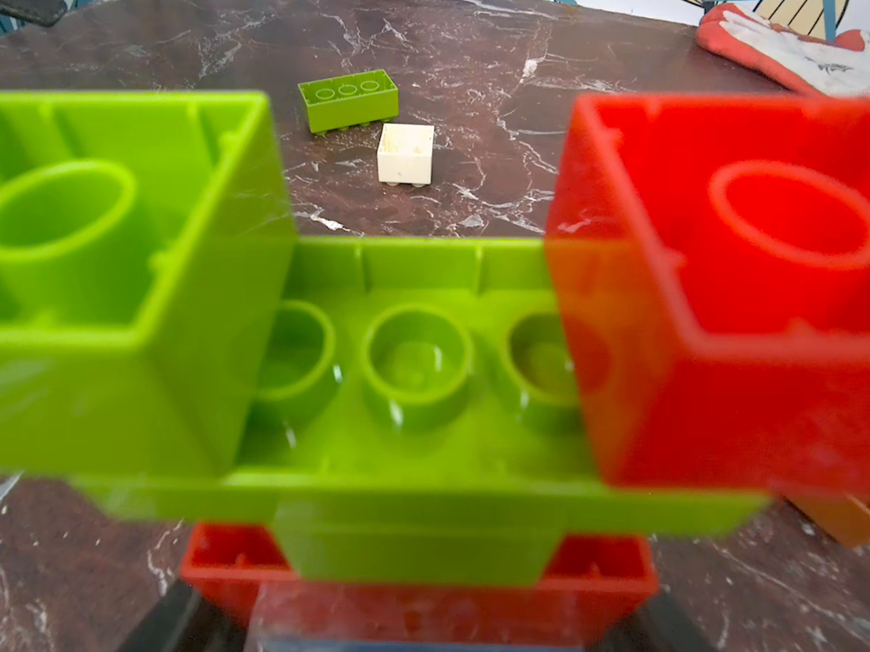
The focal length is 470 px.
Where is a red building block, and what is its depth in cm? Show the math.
Pixel: (599, 580)
Opposite edges: (183, 579), (652, 593)
Size in the image = √((652 − 183)² + (593 − 579)²) = 469 px
Actual size ≈ 7.0 cm
Distance from the camera = focal length × actual size ÷ size in the image = 470 × 7.0 ÷ 469 = 7.0 cm
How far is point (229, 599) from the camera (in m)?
0.076
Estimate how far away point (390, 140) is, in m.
0.284
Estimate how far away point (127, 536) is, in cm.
16.0
